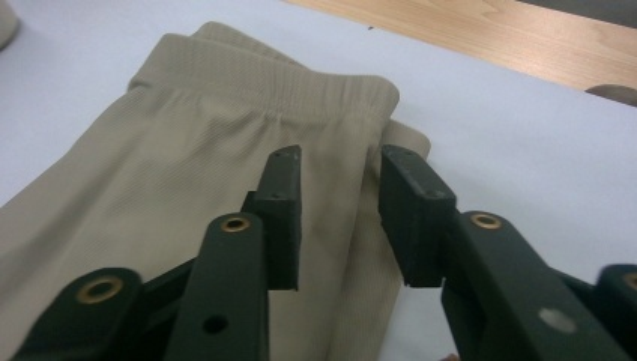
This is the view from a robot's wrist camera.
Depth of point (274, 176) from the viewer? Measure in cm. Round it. around 9 cm
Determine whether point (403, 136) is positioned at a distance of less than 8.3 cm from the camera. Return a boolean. false
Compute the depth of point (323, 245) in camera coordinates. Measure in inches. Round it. around 5 in
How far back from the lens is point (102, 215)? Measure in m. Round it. around 0.13 m
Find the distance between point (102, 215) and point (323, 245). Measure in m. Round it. around 0.09 m
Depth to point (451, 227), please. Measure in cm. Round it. around 8 cm
